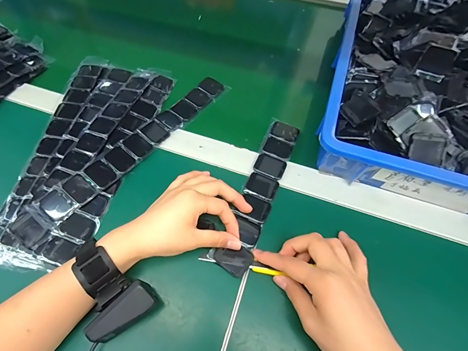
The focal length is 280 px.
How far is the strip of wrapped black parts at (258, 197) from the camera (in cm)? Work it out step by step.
Edges: (295, 127), (224, 269)
Real size ≈ 20.8 cm
Size in pixels = √((295 - 224)² + (269 - 127)²) = 159 px
Depth = focal length × real size / size in pixels = 280 × 20.8 / 159 = 36.6 cm
